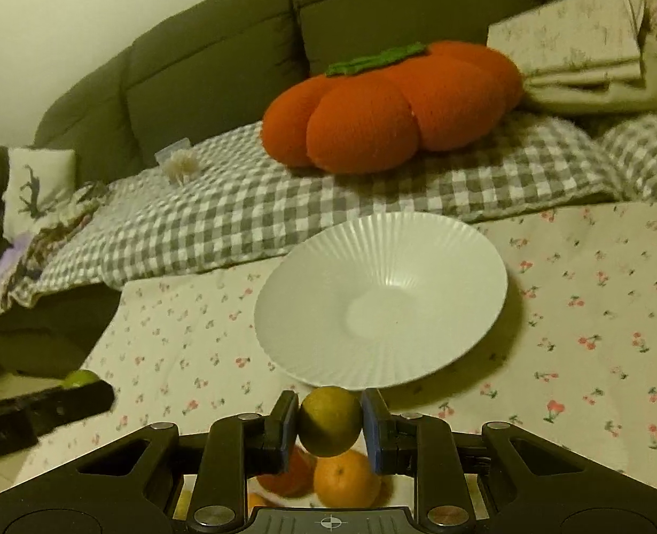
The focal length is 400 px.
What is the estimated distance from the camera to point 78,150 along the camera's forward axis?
1090 millimetres

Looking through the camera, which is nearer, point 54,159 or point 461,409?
point 461,409

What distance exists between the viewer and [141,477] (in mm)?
62

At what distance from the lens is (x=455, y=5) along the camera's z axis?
2.293 ft

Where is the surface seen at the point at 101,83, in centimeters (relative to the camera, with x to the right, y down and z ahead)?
(-74.7, -62.6, 107.1)

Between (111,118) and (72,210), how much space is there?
0.349 meters

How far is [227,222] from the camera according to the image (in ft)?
1.672

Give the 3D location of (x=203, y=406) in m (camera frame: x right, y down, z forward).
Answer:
(-0.114, 0.124, 0.333)

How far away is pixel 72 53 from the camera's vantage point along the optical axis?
1137 millimetres

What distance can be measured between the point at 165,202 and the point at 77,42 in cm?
113.5

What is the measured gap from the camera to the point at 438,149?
41.9 cm

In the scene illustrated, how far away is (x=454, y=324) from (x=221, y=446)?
24.2cm

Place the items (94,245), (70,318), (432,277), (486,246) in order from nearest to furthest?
(486,246), (432,277), (94,245), (70,318)

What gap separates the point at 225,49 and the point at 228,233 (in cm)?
67.0

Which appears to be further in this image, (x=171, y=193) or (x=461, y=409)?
(x=171, y=193)

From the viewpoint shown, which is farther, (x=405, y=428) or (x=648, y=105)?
(x=648, y=105)

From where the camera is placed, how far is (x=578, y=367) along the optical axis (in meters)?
0.236

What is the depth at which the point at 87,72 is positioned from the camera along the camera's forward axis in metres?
1.173

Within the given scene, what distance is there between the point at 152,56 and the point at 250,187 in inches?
32.18

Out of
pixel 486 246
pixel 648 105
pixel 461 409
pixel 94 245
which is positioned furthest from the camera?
pixel 94 245

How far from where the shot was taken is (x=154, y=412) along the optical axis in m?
0.346

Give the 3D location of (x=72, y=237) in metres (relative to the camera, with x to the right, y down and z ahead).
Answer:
(-0.624, -0.087, 0.830)

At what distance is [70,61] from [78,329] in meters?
1.131
